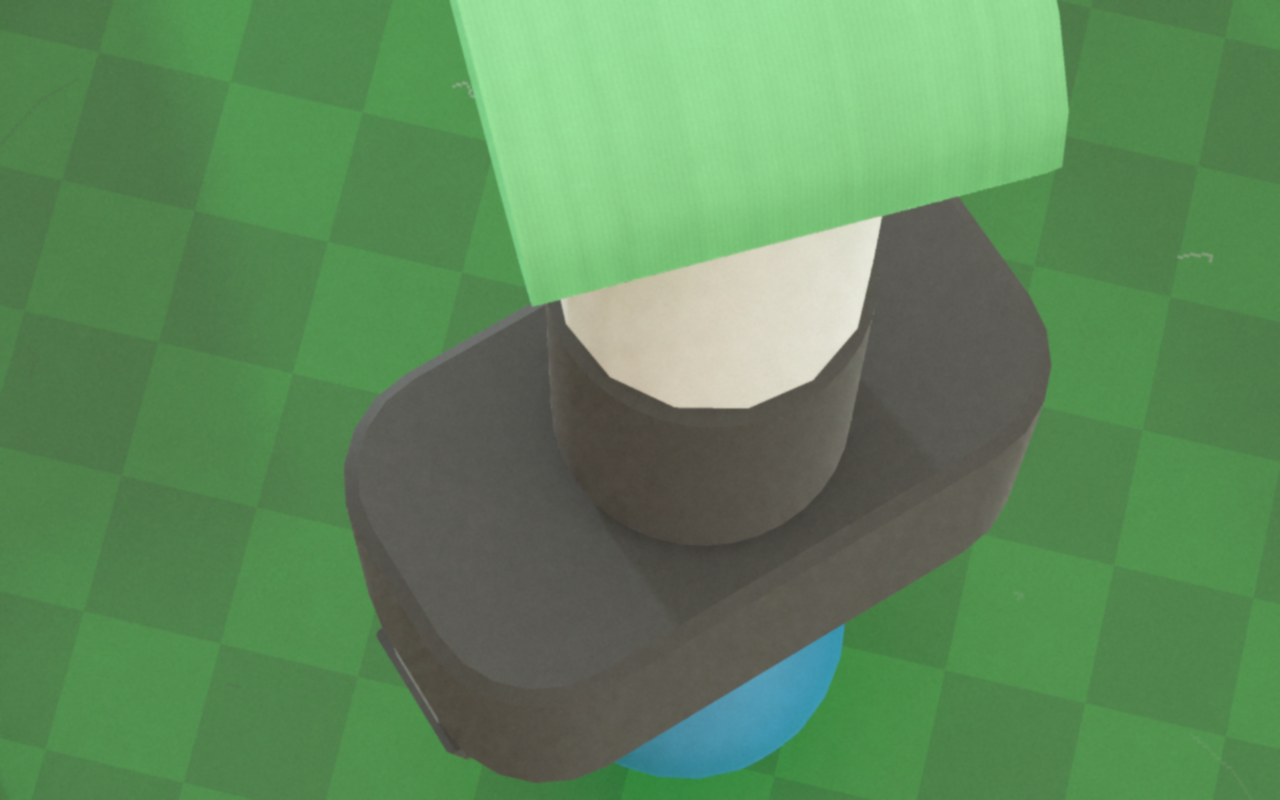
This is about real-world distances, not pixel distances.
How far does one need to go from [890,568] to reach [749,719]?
0.212 ft

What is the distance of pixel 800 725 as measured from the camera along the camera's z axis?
1.745ft

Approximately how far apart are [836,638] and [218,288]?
0.635 ft

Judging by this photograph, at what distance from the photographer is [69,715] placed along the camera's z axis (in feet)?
2.11

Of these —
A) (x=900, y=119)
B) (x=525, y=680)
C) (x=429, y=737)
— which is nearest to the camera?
(x=900, y=119)

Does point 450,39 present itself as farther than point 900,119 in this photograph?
Yes

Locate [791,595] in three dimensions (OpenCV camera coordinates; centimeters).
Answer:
(2.2, 2.9, 44.3)

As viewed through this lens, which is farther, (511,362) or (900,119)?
(511,362)

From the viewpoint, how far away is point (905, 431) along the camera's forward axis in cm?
44.1

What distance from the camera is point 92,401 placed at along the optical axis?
657mm

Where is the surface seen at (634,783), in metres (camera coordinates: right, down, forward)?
(-0.001, 0.081, 0.639)

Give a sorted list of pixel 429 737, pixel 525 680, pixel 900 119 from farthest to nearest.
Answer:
pixel 429 737 > pixel 525 680 > pixel 900 119

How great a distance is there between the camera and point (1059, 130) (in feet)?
1.03

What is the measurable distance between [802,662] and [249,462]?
177mm

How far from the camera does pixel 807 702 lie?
52.7cm

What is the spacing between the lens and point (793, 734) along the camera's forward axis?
53.4cm

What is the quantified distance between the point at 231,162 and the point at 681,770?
206mm

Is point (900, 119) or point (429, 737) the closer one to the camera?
point (900, 119)

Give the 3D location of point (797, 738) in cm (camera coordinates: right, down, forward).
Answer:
(3.3, 7.1, 64.1)

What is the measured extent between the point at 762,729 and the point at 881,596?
5.4 cm

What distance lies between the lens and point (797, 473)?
41.4cm

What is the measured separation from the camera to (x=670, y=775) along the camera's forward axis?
0.53m

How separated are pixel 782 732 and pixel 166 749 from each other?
0.558 feet
